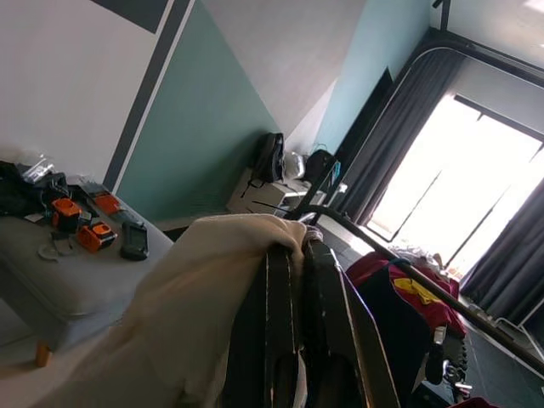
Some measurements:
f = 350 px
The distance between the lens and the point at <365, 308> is 8.0 cm.
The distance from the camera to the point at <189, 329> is 9.4 cm.
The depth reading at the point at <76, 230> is 99.6 cm.
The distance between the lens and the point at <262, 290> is 8.1 cm.
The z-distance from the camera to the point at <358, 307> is 7.9 cm.
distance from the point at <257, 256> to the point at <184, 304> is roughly 2.4 cm
